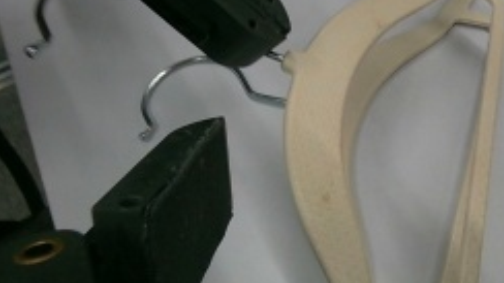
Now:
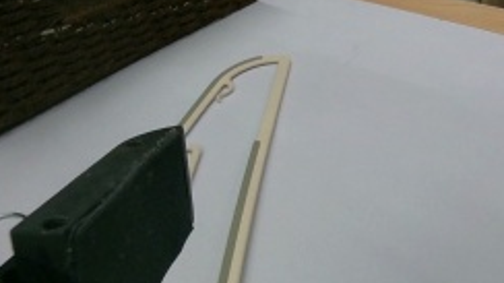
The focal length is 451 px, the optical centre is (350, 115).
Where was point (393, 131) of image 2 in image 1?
out of view
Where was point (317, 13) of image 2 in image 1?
out of view
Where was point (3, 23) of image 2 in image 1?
out of view
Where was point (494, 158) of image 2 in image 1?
out of view
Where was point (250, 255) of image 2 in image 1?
out of view
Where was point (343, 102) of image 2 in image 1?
out of view
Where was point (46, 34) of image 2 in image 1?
out of view
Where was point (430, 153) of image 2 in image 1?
out of view
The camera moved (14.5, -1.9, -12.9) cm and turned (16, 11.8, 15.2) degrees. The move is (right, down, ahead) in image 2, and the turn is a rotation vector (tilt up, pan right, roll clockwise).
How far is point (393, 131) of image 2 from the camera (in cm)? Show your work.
Same point in image 1: out of view, so can't triangulate
Estimated depth ≈ 36.2 cm
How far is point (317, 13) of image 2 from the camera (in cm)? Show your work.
Same point in image 1: out of view, so can't triangulate
Estimated depth ≈ 53.5 cm
